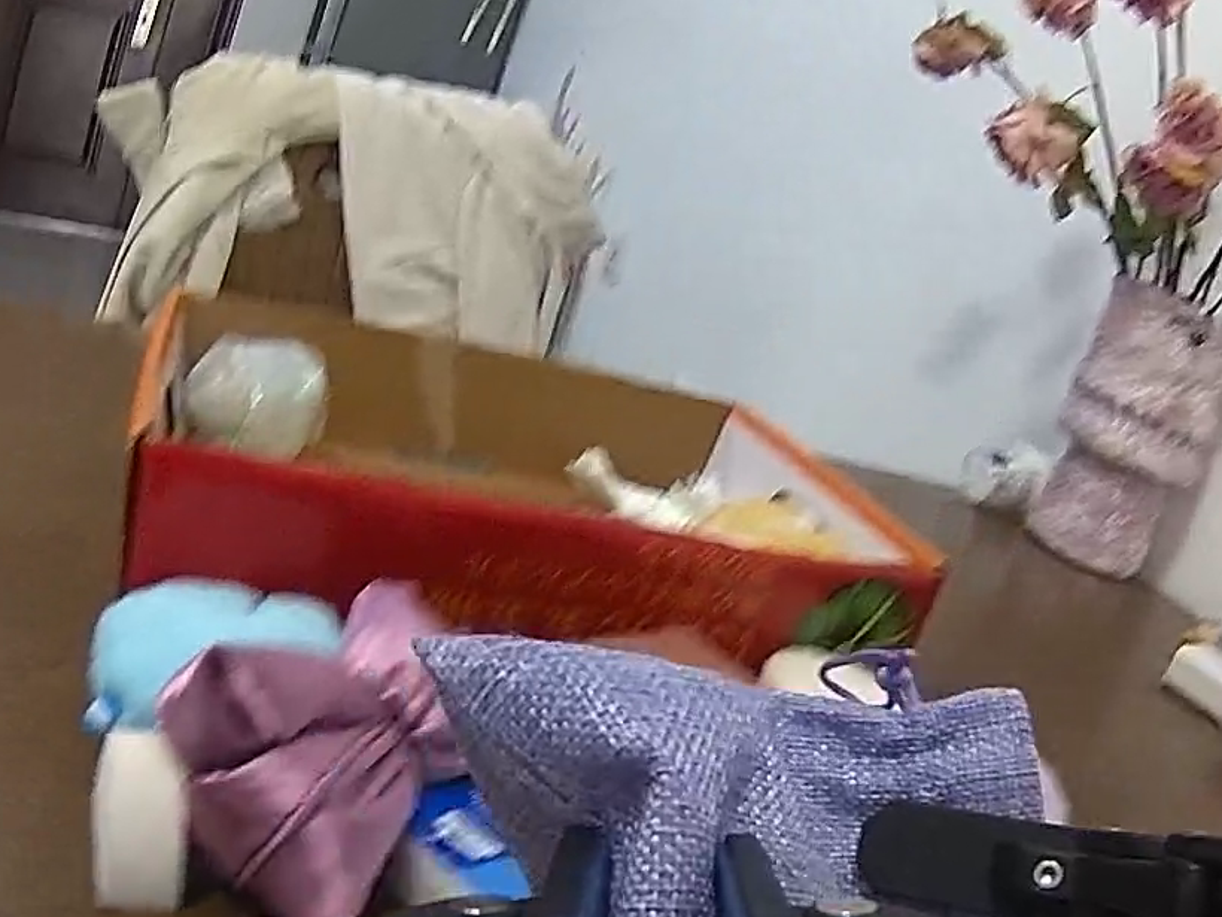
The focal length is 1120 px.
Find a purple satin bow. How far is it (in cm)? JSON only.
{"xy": [310, 756], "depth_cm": 24.2}
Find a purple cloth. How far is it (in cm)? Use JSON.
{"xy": [625, 776], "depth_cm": 13.7}
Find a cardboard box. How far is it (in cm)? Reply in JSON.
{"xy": [525, 547], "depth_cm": 38.3}
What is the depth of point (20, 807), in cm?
25.3
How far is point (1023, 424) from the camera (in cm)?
109.2
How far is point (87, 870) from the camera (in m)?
0.24
